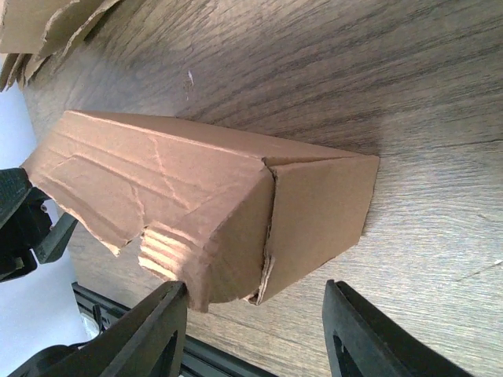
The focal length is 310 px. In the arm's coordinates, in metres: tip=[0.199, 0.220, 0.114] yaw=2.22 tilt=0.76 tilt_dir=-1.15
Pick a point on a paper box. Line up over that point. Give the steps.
Paper box: pixel (236, 212)
Spot straight below the gripper: (383, 212)
Offset right in the image ~ -0.006 m
Offset up in the image ~ 0.027 m
Image right, in the arm's axes = (cos(yaw), sin(yaw)) = (cos(2.22), sin(2.22)) = (-0.605, 0.797)
Image up, in the arm's axes = (-sin(yaw), cos(yaw)) = (-0.797, -0.605)
Move = offset right * image right + offset up * image up = -0.006 * (-0.605, 0.797) + 0.027 * (-0.797, -0.605) = (-0.018, -0.021) m
Target = tip + move = (0.199, 0.220) + (-0.018, -0.021) = (0.181, 0.199) m
Distance to move = sqrt((-0.018)**2 + (-0.021)**2) = 0.028 m
Lined up to begin with (within 0.02 m)? 0.028 >= 0.02, so no
